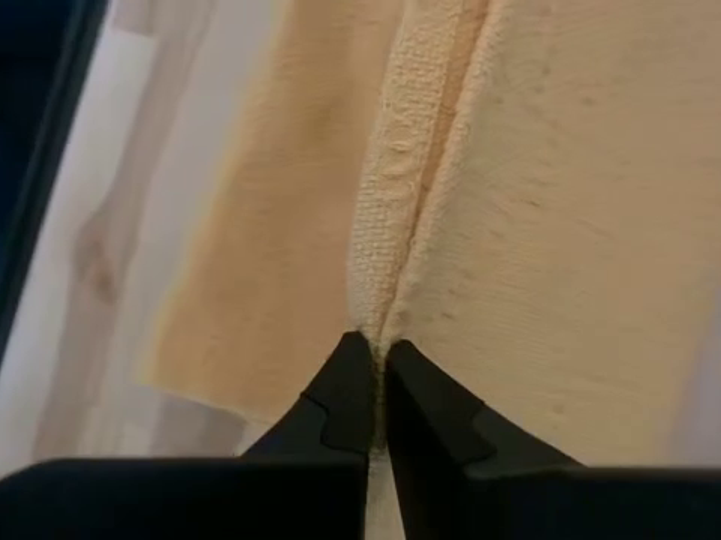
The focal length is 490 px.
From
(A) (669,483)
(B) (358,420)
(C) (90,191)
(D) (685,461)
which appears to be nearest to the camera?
(A) (669,483)

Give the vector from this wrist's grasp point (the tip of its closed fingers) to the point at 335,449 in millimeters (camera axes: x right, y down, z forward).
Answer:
(-7, 3, -50)

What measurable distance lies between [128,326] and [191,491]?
8.95 inches

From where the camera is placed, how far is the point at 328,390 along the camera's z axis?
0.077 m

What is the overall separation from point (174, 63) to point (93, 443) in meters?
0.195

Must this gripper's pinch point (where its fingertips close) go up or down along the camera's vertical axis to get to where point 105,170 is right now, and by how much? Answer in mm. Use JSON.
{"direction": "up", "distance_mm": 71}

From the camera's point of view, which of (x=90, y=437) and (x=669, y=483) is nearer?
(x=669, y=483)

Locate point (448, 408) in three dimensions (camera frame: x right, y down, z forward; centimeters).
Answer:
(1.3, 2.1, 7.3)

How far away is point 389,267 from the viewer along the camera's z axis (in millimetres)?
110

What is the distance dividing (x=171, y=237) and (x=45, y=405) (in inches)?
4.27

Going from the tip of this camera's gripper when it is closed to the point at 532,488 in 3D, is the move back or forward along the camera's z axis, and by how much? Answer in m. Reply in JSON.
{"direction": "back", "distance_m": 0.066}

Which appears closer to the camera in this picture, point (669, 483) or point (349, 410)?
point (669, 483)

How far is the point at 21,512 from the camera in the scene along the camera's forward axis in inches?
1.33

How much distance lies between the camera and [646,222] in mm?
195

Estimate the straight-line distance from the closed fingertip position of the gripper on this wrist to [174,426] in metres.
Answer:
0.160

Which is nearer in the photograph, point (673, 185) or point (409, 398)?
point (409, 398)

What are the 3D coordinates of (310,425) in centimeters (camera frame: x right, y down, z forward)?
(-0.7, 2.1, 6.5)

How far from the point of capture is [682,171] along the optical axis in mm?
195

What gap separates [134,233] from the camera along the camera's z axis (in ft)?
0.783

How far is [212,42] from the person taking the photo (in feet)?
0.787

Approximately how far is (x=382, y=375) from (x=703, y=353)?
16.7 centimetres

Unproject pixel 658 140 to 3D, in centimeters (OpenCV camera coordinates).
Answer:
(11.5, -5.0, 19.3)

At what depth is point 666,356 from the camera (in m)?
0.196

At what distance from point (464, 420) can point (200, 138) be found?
8.32 inches

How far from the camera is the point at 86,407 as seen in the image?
233mm

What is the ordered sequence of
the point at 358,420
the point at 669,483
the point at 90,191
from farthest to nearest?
the point at 90,191
the point at 358,420
the point at 669,483
